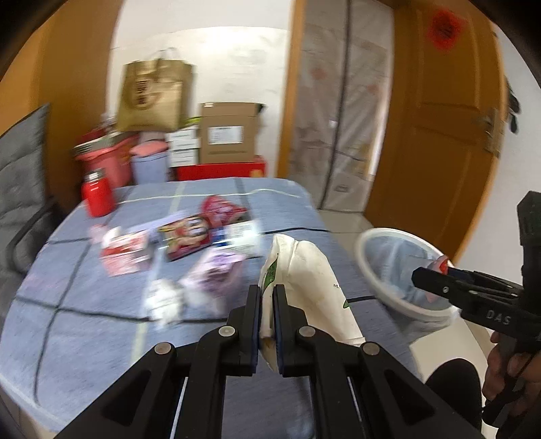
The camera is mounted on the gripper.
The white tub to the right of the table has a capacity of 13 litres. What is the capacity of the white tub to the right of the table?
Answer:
The white tub has a capacity of 13 litres.
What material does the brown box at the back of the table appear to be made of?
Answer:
Cardboard
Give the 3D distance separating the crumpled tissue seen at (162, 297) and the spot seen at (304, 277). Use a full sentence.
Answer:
Measured point to point, the crumpled tissue seen at (162, 297) and the spot seen at (304, 277) are 0.145 m apart.
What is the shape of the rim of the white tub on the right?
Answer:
The rim of the tub is round.
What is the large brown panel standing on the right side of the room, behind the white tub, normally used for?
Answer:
It is a door, which is normally used to open or close off an entrance.
